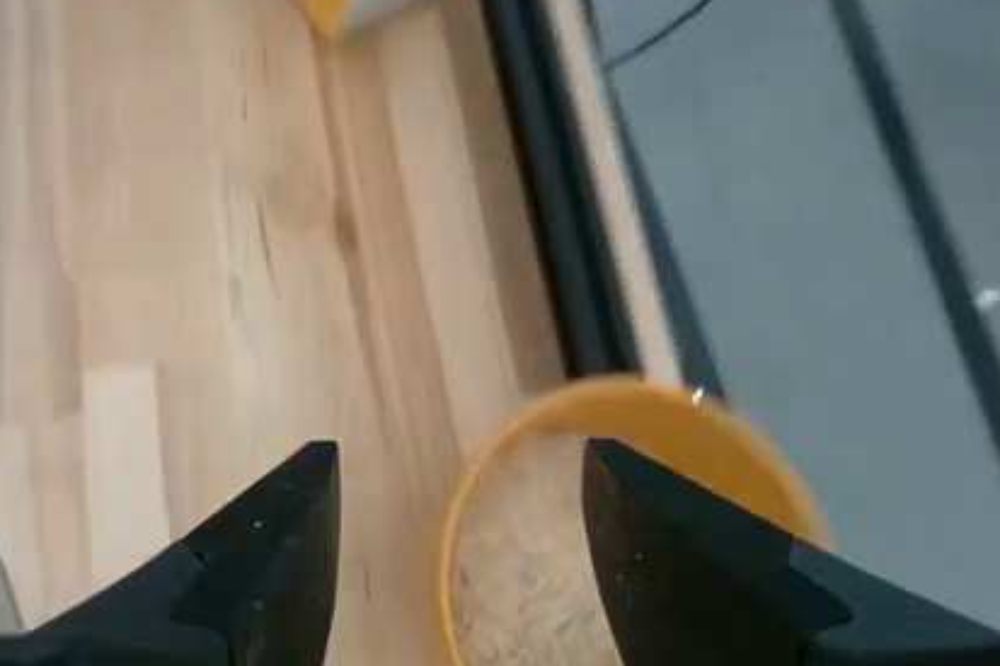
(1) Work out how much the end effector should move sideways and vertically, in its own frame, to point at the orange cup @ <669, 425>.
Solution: 47 millimeters to the right, 20 millimeters down.
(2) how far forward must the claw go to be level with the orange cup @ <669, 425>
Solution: 52 millimeters.
